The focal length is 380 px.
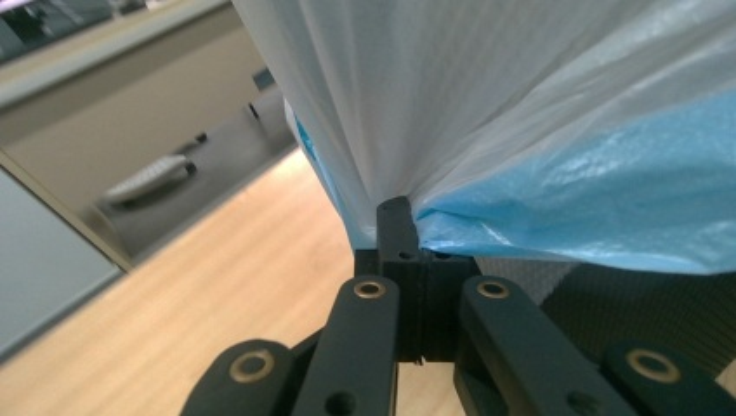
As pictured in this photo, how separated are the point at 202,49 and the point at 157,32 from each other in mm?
152

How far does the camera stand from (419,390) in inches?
8.96

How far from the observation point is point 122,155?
125.8cm

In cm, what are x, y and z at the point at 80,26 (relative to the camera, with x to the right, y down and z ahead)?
(-96.8, -60.8, 125.3)

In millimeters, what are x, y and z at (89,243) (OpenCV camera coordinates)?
(-940, 120, 1254)

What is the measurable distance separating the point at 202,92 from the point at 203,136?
0.900 meters

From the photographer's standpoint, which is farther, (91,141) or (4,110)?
(91,141)

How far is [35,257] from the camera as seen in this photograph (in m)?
1.162

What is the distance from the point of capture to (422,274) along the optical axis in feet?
0.265

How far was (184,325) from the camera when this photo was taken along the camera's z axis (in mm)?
323

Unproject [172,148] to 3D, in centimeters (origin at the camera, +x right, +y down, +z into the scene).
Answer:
(-71.3, -21.7, 135.9)

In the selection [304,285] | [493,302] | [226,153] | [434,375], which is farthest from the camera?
[226,153]

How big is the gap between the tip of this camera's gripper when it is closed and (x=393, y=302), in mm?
48

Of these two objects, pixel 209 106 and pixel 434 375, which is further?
pixel 209 106

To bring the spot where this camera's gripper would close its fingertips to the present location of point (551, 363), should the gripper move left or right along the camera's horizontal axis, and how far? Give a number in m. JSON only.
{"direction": "right", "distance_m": 0.016}

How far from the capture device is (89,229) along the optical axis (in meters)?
1.252

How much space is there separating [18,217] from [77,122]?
0.326 metres

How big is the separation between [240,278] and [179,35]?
121.3 centimetres

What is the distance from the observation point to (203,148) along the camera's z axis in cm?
207.5

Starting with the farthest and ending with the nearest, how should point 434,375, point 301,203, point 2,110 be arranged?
point 2,110, point 301,203, point 434,375

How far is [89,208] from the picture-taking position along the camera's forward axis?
1549mm

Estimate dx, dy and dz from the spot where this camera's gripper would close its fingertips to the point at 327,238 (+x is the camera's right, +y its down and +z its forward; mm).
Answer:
(-49, 21, 240)

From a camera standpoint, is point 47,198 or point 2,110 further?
point 47,198

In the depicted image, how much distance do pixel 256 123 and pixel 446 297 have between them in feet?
7.186

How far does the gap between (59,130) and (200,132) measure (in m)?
0.414

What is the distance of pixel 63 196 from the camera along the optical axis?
3.907 feet

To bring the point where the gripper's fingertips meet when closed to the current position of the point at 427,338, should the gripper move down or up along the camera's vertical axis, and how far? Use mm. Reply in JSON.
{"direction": "down", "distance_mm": 22}
